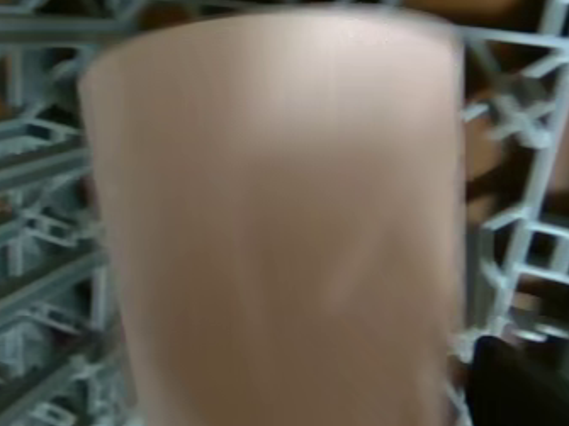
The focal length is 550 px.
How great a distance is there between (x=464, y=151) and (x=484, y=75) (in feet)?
0.089

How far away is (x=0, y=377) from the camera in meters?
0.313

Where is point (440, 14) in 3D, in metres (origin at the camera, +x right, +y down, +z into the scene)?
(0.052, -0.067, 0.190)

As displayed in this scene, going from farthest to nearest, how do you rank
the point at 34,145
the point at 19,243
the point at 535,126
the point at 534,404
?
the point at 19,243 → the point at 34,145 → the point at 535,126 → the point at 534,404

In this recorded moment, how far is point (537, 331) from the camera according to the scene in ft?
0.679

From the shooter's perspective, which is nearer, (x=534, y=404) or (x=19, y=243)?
(x=534, y=404)

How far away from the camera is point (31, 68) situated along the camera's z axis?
0.804ft

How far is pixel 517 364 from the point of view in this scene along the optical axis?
0.091m

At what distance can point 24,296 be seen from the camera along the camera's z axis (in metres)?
0.227

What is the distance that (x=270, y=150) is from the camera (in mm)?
104

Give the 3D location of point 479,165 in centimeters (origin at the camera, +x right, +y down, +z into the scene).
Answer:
(6.8, -1.7, 20.1)

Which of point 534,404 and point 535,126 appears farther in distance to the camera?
point 535,126

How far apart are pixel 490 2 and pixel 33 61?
0.636 ft

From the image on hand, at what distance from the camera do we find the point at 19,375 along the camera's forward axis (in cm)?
30.6

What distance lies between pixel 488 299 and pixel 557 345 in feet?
0.090

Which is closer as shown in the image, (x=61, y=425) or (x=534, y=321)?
(x=534, y=321)

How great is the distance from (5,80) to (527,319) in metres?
0.247

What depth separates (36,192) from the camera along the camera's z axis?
0.875 ft

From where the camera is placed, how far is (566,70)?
0.180 m

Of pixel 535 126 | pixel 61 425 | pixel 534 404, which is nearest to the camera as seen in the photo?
pixel 534 404

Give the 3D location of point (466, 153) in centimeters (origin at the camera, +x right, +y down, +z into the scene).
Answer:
(6.3, -2.1, 20.1)

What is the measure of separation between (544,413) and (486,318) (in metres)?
0.132

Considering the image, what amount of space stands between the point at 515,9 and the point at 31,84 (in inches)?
8.08
